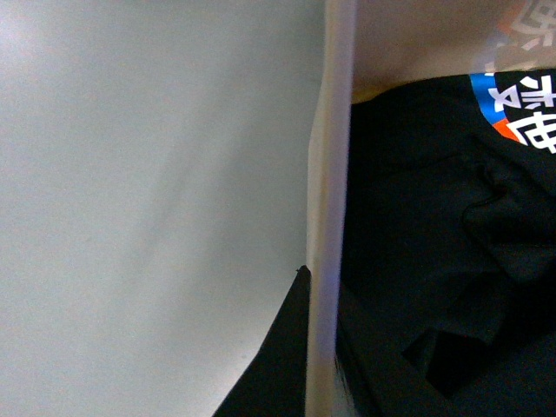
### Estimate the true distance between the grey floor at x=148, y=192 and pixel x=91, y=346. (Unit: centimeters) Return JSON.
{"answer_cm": 16.1}

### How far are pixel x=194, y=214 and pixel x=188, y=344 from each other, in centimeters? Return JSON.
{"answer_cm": 12.7}

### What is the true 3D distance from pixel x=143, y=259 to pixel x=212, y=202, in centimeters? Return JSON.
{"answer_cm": 8.7}

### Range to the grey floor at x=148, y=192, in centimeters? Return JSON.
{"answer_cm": 34.1}

